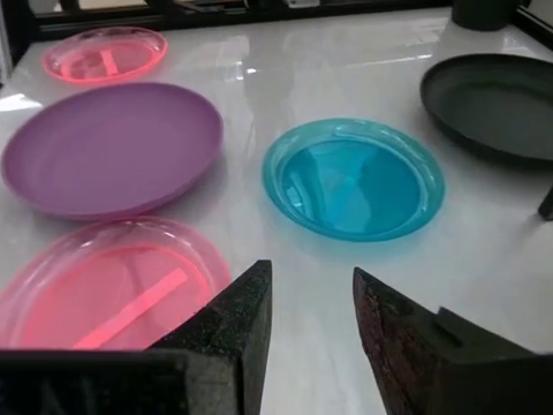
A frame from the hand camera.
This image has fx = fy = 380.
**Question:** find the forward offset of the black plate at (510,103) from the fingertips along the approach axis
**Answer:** Approximately 32.5 cm.

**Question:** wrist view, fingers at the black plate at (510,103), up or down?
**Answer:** Up.

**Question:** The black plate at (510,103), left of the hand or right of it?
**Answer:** Right.

